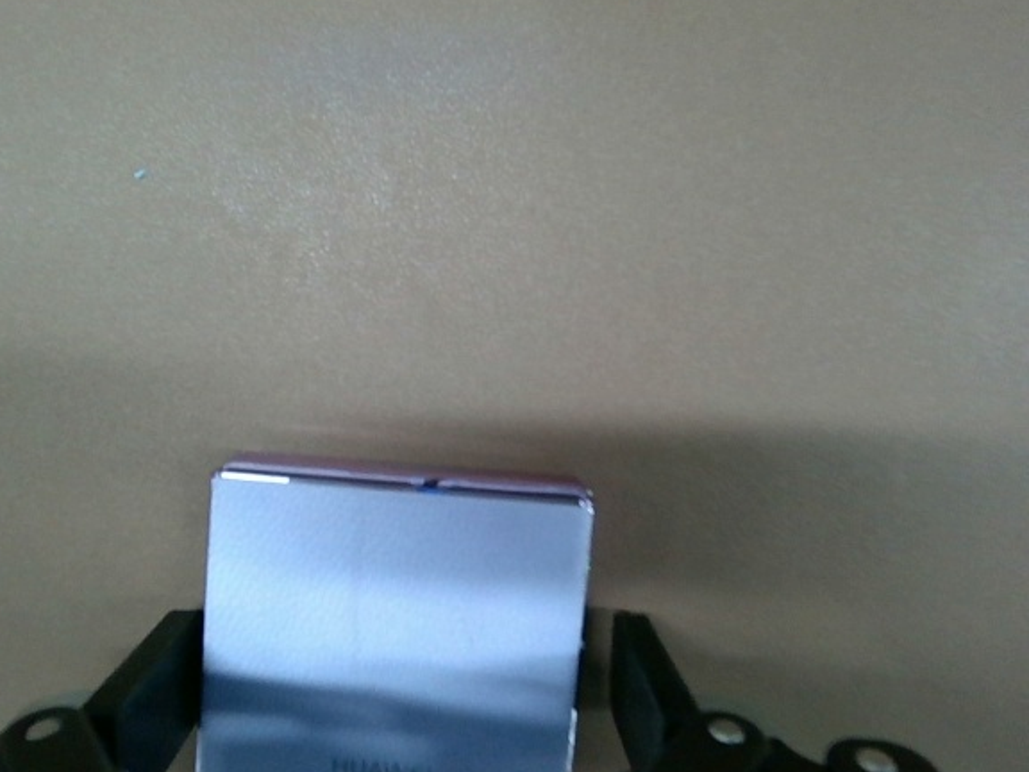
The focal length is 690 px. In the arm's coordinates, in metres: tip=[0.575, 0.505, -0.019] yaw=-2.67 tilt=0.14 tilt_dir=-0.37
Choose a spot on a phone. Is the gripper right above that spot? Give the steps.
Phone: at (395, 629)
Where the gripper would land: (416, 631)
Gap right in the picture ~ 0.001 m
Gap up in the picture ~ 0.012 m
Picture right, in the arm's axes = (cos(yaw), sin(yaw)) = (cos(-2.67), sin(-2.67)) = (-0.891, -0.454)
Picture up, in the arm's axes = (-sin(yaw), cos(yaw)) = (0.454, -0.891)
Move = gap right * picture right + gap up * picture up = 0.001 * (-0.891, -0.454) + 0.012 * (0.454, -0.891) = (0.005, -0.011) m
Goal = tip + move = (0.575, 0.505) + (0.005, -0.011) = (0.580, 0.494) m
Distance to move = sqrt(0.005**2 + (-0.011)**2) = 0.012 m
Lined up (within 0.02 m)? 0.012 < 0.02, so yes
